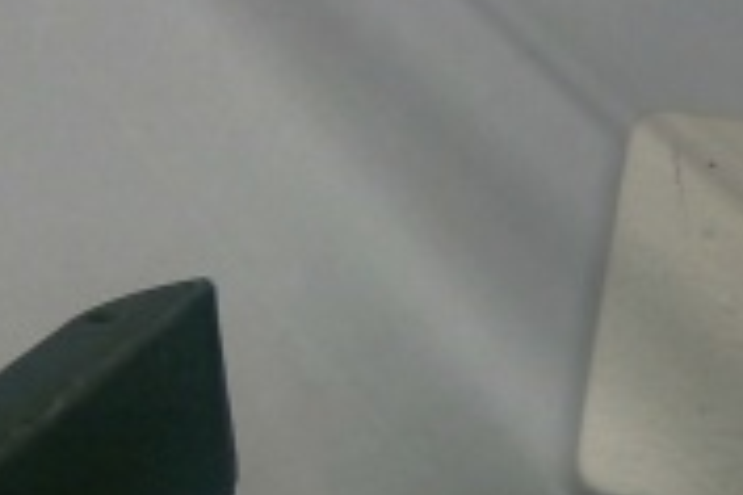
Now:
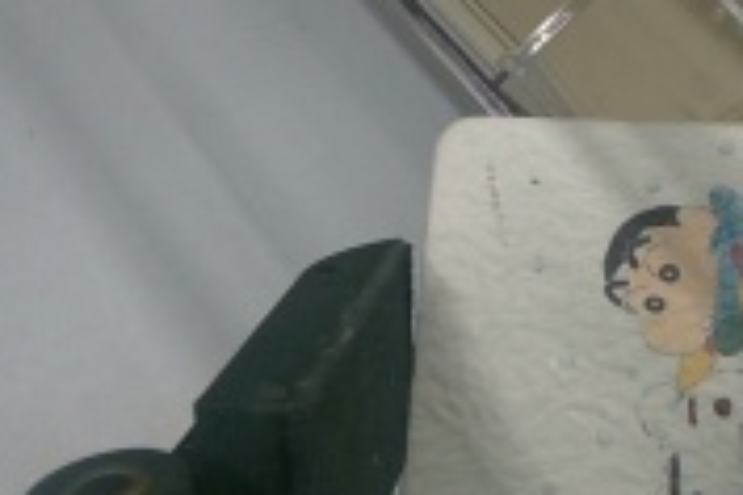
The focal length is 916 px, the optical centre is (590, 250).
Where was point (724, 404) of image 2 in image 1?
moved
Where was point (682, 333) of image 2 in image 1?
moved
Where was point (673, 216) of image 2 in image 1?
moved
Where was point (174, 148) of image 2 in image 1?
out of view
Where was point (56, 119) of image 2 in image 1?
out of view
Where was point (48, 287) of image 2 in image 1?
out of view
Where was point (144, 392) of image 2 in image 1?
out of view
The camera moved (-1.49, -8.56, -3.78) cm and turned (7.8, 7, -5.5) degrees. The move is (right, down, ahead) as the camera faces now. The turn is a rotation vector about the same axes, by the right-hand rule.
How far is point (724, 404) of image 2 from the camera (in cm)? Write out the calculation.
Same point in image 1: it moved, so can't triangulate
Estimated depth ≈ 8.6 cm
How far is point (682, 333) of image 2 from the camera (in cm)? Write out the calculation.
Same point in image 1: it moved, so can't triangulate
Estimated depth ≈ 8.8 cm
